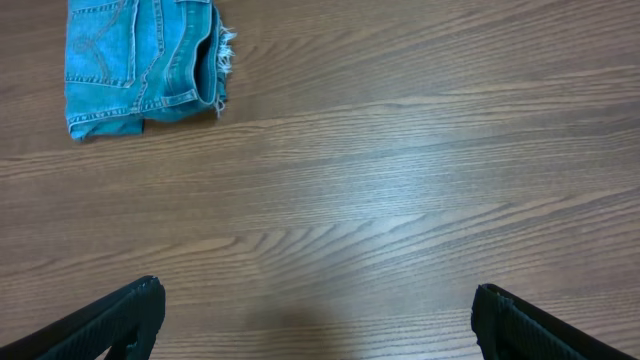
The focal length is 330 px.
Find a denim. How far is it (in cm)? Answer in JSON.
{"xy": [147, 51], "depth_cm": 44.4}
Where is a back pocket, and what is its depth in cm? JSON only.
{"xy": [101, 26], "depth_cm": 45.9}
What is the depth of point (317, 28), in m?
0.488
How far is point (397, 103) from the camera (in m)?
0.453
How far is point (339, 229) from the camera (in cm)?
42.8
